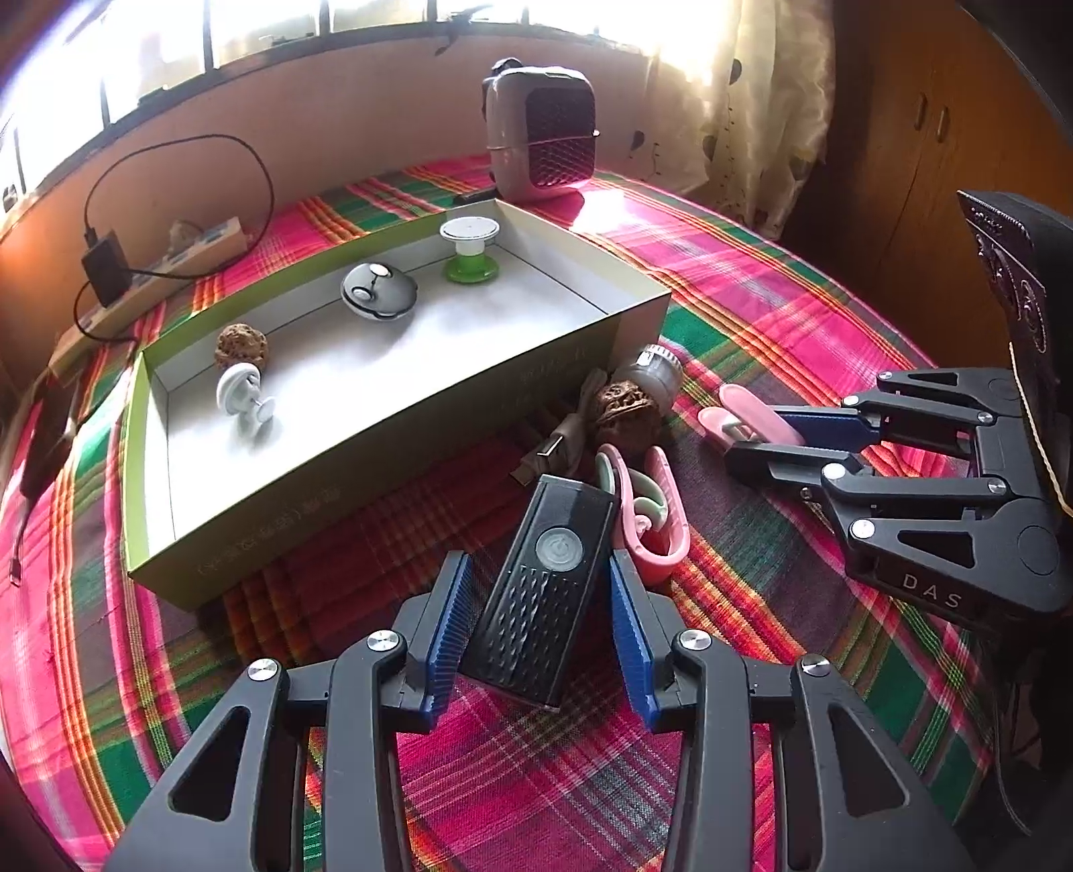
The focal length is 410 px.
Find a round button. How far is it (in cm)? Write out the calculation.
Pixel: (560, 549)
Edge pixels: (544, 532), (575, 567)
Size in the image = √((575 - 544)² + (567 - 532)²) = 47 px
Real size ≈ 1.3 cm
Depth = focal length · real size / size in the image = 410 · 1.3 / 47 = 11.3 cm
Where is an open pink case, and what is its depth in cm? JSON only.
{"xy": [647, 516], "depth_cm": 12.8}
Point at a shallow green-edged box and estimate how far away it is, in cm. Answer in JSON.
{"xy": [402, 429], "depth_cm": 12.3}
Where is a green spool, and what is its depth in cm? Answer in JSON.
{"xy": [469, 251], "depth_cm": 21.4}
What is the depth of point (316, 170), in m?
0.36
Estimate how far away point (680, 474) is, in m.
0.15
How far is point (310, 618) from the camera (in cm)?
11.3
